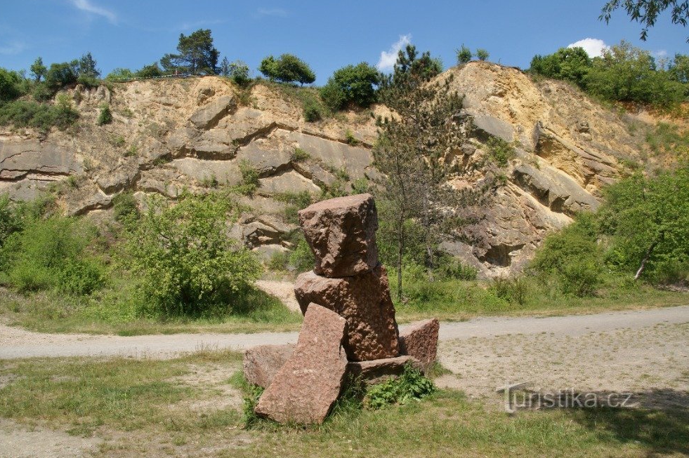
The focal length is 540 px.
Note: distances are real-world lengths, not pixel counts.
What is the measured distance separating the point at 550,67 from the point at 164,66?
27.6 metres

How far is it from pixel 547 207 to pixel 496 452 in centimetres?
2646

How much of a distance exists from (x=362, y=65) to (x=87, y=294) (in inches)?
942

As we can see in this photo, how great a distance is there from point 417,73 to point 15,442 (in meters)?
17.5

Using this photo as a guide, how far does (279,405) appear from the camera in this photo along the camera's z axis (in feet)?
20.9

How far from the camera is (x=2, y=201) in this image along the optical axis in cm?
2720

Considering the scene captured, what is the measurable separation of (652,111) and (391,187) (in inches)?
946

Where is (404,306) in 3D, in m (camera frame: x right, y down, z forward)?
(2.07, 2.68, 18.68)

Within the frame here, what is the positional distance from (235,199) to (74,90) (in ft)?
42.7

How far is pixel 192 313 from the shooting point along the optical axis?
1764cm

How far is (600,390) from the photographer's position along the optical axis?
752 cm

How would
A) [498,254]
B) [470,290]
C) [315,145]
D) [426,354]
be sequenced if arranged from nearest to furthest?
[426,354], [470,290], [498,254], [315,145]

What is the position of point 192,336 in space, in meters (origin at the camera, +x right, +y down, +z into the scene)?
(-4.02, 2.85, 14.28)

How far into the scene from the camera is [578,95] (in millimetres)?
35701

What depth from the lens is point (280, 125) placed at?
3395 cm

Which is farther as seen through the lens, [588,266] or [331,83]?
[331,83]

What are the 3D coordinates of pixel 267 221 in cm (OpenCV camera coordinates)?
(-429, -43, 3019)

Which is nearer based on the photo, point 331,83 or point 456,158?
point 456,158

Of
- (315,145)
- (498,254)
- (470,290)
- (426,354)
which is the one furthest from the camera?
(315,145)

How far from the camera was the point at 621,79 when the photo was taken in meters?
36.8

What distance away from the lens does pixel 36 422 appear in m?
6.47

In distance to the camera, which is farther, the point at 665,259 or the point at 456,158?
the point at 456,158

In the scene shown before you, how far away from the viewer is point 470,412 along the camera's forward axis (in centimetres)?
671
